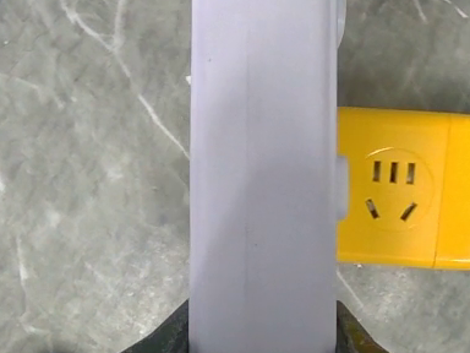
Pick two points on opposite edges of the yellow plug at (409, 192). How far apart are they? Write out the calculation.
True size ≈ 5.7 cm
Endpoints: (405, 265), (415, 112)
Size in pixels = √((415 − 405)² + (265 − 112)²) = 153 px
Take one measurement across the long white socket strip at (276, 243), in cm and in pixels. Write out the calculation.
True size ≈ 2.8 cm
Endpoints: (191, 243), (334, 244)
Size in pixels = √((334 − 191)² + (244 − 243)²) = 143 px
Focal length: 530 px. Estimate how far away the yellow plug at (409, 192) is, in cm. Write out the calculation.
Distance from the camera = focal length × true size / size in pixels = 530 × 5.7 / 153 = 19.7 cm
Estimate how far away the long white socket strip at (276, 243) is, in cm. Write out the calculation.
Distance from the camera = focal length × true size / size in pixels = 530 × 2.8 / 143 = 10.4 cm
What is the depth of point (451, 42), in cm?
25.0
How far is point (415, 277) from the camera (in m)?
0.272
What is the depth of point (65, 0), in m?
0.233
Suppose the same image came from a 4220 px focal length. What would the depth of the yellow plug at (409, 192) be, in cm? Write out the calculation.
Distance from the camera = focal length × true size / size in pixels = 4220 × 5.7 / 153 = 157.2 cm
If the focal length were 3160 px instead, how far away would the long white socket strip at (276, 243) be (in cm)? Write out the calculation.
Distance from the camera = focal length × true size / size in pixels = 3160 × 2.8 / 143 = 61.9 cm
